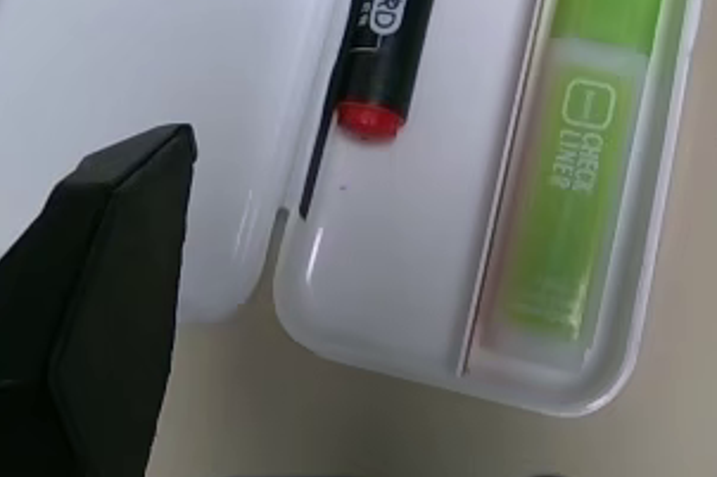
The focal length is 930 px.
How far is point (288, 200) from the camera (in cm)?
23.0
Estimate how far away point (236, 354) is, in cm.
23.1
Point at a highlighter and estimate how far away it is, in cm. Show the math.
Pixel: (566, 183)
Edges: (529, 131), (631, 152)
Apparent size = sqrt((631 - 529)**2 + (152 - 131)**2) = 104 px
True size ~ 2.5 cm
Distance from the camera = focal length * true size / apparent size = 930 * 2.5 / 104 = 22.4 cm
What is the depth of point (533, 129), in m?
0.232
